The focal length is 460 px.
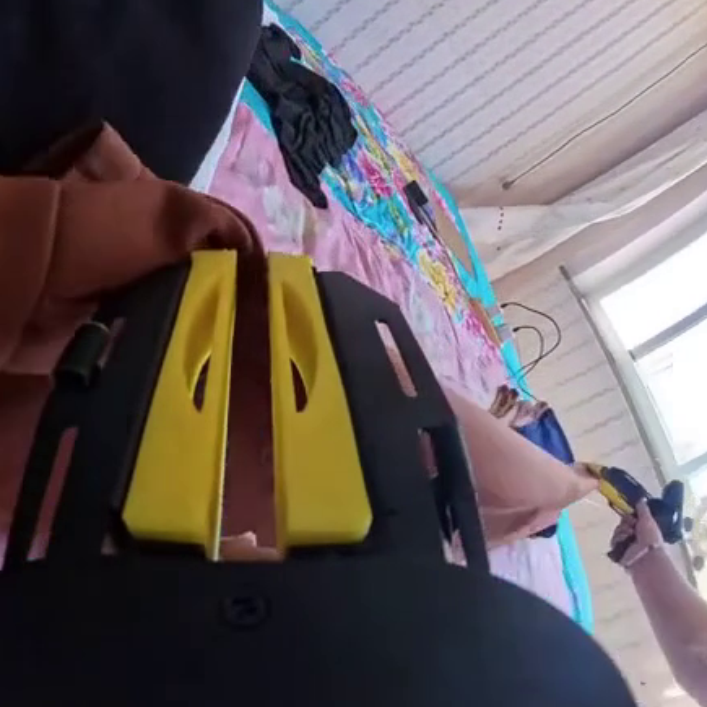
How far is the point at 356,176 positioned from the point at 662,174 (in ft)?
6.509

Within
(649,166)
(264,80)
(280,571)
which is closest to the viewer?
(280,571)

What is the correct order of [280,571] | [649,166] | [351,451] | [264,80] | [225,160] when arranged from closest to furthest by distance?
[280,571] → [351,451] → [225,160] → [264,80] → [649,166]

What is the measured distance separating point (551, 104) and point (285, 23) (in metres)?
1.463

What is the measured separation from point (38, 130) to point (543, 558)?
1351 mm

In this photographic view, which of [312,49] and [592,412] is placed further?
[592,412]

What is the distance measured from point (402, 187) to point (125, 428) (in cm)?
162.3

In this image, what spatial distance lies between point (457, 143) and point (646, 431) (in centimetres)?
171.1

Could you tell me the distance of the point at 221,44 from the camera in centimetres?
36.3

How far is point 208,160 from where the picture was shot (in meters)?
0.395

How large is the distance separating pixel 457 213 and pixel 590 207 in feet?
2.601

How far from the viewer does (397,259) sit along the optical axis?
1.143 m

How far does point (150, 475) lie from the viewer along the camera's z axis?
0.068 metres

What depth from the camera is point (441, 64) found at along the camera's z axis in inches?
74.11

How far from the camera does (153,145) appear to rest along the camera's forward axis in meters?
0.298

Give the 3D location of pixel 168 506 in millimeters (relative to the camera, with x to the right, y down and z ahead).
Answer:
(-27, 25, 66)

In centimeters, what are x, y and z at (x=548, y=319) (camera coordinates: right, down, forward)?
(109.9, -15.2, 250.6)

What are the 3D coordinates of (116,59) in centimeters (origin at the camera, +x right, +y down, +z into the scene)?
(-17.5, -21.8, 26.4)

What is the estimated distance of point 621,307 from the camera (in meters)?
2.458

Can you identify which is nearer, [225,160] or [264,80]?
[225,160]

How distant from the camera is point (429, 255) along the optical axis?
146.6 centimetres

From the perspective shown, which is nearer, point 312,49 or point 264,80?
point 264,80

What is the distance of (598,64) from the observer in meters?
1.897
